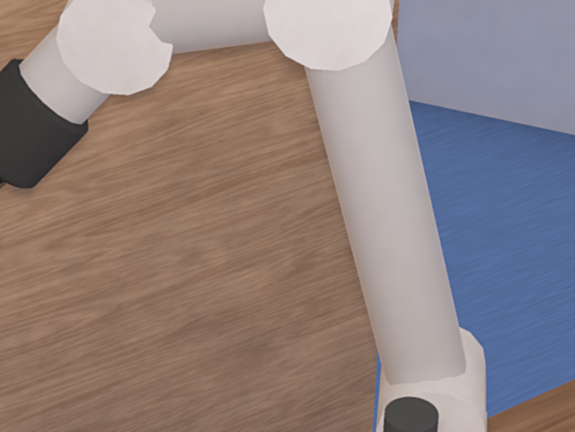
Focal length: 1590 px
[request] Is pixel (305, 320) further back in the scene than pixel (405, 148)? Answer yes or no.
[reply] Yes.
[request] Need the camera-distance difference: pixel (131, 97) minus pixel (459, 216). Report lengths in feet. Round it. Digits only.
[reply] -5
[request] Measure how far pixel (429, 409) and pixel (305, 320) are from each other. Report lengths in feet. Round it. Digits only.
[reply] 2
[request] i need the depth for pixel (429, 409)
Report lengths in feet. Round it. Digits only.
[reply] 3
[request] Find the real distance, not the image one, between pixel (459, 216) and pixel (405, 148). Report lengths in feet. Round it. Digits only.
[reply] 7
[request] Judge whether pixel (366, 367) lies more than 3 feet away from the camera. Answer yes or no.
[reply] Yes.
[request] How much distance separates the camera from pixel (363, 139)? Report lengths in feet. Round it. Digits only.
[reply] 3
